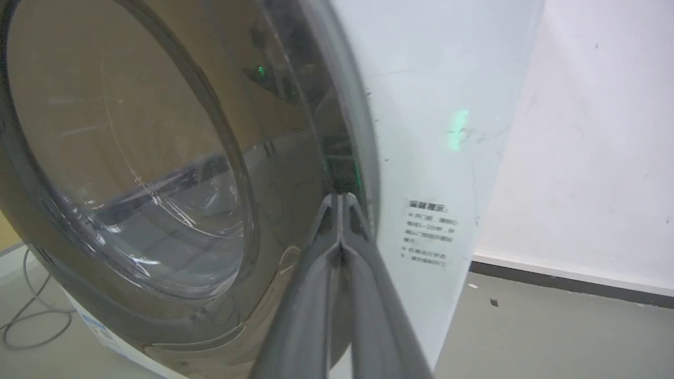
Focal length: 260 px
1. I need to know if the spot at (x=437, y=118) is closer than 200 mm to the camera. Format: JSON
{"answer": true}
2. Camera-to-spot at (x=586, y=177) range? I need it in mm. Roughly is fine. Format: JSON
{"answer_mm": 592}
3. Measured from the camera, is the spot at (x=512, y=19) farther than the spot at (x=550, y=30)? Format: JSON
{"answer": false}
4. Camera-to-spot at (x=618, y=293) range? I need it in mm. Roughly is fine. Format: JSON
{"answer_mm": 680}
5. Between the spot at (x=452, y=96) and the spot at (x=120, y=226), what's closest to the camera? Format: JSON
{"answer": "spot at (x=452, y=96)"}
